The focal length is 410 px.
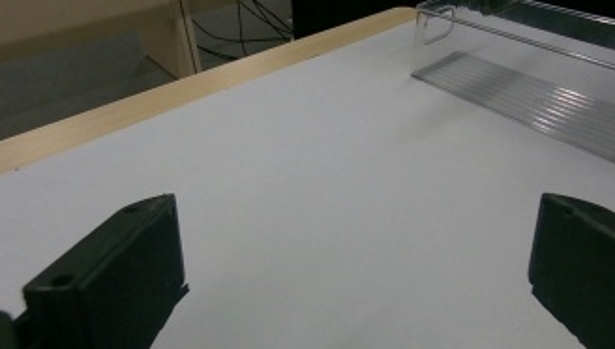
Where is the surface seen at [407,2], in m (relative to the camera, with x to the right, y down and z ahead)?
(0.341, -0.582, 1.373)

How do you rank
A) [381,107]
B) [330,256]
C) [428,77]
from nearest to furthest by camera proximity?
[330,256], [381,107], [428,77]

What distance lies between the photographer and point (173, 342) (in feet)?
0.71

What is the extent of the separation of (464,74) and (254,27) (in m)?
1.79

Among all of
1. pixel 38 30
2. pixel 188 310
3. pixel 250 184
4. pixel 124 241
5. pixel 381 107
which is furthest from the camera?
pixel 38 30

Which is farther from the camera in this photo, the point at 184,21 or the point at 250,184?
the point at 184,21

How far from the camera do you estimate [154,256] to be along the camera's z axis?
3.15 inches

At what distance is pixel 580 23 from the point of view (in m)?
0.36

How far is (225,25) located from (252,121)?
1931mm

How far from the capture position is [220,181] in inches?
12.54

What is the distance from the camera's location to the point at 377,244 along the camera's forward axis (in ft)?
0.86

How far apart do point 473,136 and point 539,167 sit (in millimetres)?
61

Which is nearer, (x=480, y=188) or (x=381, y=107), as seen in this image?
(x=480, y=188)

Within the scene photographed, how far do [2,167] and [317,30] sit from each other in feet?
4.77

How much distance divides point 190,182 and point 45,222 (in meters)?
0.10

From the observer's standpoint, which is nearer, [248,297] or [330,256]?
[248,297]

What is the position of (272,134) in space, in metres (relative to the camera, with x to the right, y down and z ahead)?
(-0.031, -0.036, 0.368)

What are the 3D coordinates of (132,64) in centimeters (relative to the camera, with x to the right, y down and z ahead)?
(-87.4, -54.8, 206.6)

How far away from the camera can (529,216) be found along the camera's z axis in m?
0.28

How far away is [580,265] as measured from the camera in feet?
0.26

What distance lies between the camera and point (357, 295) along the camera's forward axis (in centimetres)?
23.4

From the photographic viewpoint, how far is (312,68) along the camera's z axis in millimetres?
472

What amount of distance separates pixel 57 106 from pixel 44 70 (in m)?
0.41
